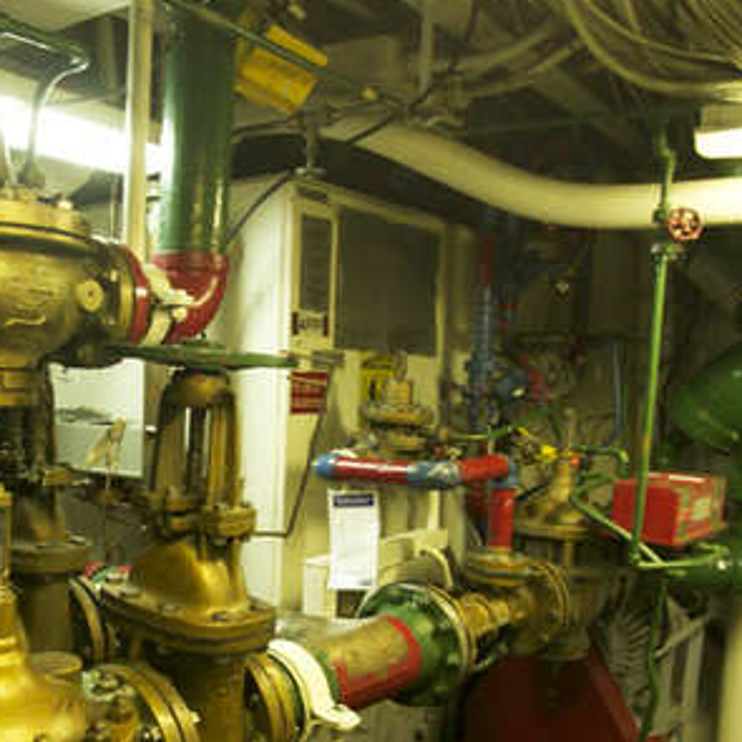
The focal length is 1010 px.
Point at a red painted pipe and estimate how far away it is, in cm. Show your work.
Pixel: (413, 471)
Opposite edges: (313, 469), (506, 471)
Apparent size = sqrt((506 - 313)**2 + (471 - 469)**2) = 193 px
Physical size ~ 45.9 cm
Depth = focal length * physical size / apparent size = 1010 * 45.9 / 193 = 240.2 cm
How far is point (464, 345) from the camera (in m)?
3.339
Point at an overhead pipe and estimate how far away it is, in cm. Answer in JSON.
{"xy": [645, 199], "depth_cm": 259.8}
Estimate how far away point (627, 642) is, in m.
2.816
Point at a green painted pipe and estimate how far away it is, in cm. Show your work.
Pixel: (652, 391)
Opposite edges: (635, 562), (665, 242)
Apparent size = sqrt((665 - 635)**2 + (562 - 242)**2) = 321 px
Physical size ~ 70.9 cm
Depth = focal length * physical size / apparent size = 1010 * 70.9 / 321 = 223.1 cm
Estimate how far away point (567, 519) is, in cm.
248.3
